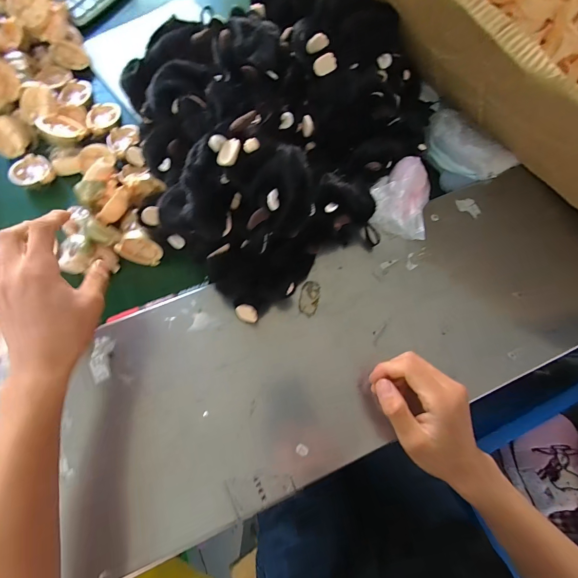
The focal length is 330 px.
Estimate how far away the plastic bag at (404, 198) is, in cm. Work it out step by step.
Edge pixels: (409, 156), (409, 240)
True size ≈ 10.7 cm
Size in pixels = 240 - 156 = 84 px
Depth = focal length × true size / size in pixels = 330 × 10.7 / 84 = 42.0 cm
